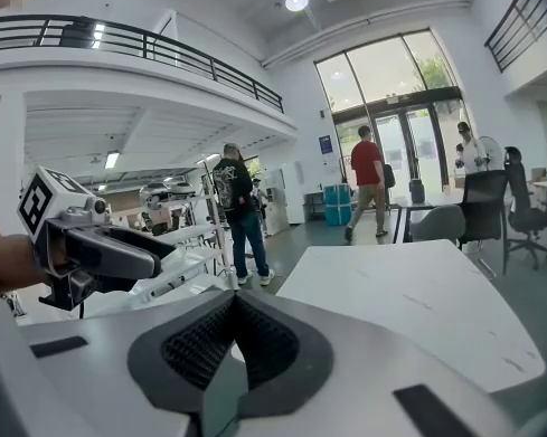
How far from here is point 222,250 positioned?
2.240m

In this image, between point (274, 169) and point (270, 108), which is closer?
point (270, 108)

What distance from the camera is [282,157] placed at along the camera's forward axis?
194.41 inches

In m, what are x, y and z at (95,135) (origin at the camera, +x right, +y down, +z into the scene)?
(-2.828, -1.367, 1.629)

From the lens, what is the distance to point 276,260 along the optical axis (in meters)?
2.614

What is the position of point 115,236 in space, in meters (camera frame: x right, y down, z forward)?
(-0.191, 0.025, 0.152)

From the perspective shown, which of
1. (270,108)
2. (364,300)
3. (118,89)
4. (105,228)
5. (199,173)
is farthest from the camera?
(199,173)

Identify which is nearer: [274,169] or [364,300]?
[364,300]

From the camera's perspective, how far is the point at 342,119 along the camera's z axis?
159.44 inches

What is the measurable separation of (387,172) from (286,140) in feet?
9.221

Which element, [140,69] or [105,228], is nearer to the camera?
[105,228]

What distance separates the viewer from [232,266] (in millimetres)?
2980

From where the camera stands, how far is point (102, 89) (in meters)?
0.832

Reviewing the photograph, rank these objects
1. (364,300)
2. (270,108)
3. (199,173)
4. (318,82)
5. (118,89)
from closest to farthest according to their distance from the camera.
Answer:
(364,300) < (118,89) < (270,108) < (318,82) < (199,173)

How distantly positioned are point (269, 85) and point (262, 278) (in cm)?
510.9

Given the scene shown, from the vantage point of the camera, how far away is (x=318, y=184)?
4.621 metres

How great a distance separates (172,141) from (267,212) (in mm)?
2975

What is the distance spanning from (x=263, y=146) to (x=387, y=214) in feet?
12.841

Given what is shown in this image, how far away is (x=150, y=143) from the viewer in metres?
2.749

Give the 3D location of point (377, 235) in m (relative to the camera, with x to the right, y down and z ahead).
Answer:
(1.788, 0.292, 2.784)

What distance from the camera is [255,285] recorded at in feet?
6.523

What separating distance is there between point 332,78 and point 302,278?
5341 mm

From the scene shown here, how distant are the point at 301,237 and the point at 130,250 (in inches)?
138.49
